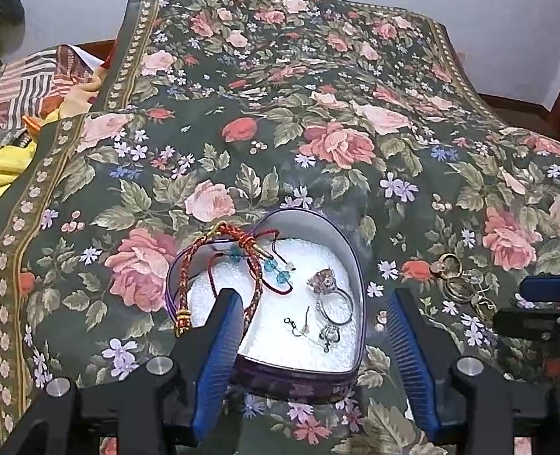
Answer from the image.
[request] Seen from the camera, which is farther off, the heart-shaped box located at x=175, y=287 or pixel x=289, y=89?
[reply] I think pixel x=289, y=89.
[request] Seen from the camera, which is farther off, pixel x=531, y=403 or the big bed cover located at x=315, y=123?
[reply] I think the big bed cover located at x=315, y=123.
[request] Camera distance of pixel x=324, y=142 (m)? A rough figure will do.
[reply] Around 0.27 m.
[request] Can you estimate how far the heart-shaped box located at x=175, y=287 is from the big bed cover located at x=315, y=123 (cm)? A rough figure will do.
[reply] It's about 18 cm.
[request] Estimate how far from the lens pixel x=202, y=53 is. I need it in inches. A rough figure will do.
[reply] Depth: 21 in.
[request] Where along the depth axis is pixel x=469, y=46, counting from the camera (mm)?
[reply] Somewhere near 1538 mm.
